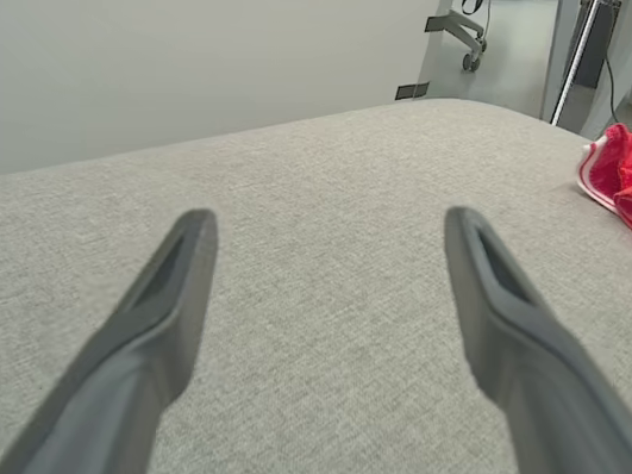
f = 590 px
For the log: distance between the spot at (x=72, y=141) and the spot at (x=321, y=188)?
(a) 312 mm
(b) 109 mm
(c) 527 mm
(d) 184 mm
(a) 312 mm
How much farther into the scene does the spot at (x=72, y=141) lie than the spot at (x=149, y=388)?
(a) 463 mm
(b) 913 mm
(a) 463 mm
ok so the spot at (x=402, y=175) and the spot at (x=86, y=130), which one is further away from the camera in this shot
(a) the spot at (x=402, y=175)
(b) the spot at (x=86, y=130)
(b) the spot at (x=86, y=130)
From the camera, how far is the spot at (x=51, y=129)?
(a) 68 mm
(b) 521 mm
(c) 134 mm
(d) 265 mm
(b) 521 mm
